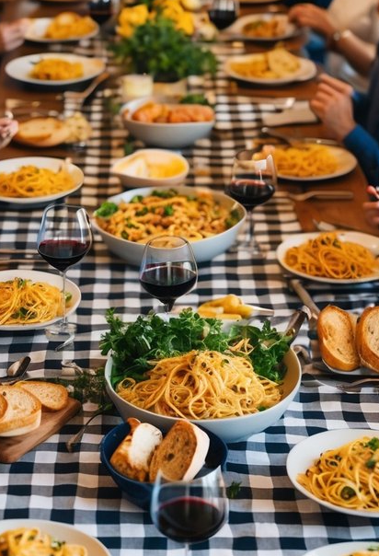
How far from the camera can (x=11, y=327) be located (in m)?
1.97

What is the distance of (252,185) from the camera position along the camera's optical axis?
2.28 meters

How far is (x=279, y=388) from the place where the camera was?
1.76 metres

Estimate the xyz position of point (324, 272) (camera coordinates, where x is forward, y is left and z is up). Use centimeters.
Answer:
(221, -27, 1)

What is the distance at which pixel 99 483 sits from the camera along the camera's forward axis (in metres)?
1.62

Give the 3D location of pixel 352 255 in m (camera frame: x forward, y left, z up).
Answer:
(2.24, -0.33, 0.05)

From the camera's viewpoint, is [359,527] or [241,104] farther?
[241,104]

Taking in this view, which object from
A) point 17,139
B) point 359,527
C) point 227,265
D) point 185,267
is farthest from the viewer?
point 17,139

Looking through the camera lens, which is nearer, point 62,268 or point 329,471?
point 329,471

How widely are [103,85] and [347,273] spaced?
151cm

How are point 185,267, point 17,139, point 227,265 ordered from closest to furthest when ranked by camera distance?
point 185,267 → point 227,265 → point 17,139

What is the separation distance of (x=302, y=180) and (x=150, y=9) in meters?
1.42

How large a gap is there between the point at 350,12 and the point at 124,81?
3.91ft

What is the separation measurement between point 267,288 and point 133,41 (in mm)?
1382

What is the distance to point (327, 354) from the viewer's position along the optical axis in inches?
74.4

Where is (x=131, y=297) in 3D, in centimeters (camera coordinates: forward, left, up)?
(216, 11, -4)

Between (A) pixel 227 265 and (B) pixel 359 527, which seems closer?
(B) pixel 359 527

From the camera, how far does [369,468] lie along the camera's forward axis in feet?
5.23

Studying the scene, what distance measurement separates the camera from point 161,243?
1.93 meters

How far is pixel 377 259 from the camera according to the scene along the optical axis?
226 centimetres

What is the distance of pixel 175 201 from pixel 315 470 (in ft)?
3.23

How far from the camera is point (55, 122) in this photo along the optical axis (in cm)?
298

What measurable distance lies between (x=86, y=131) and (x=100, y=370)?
122 centimetres
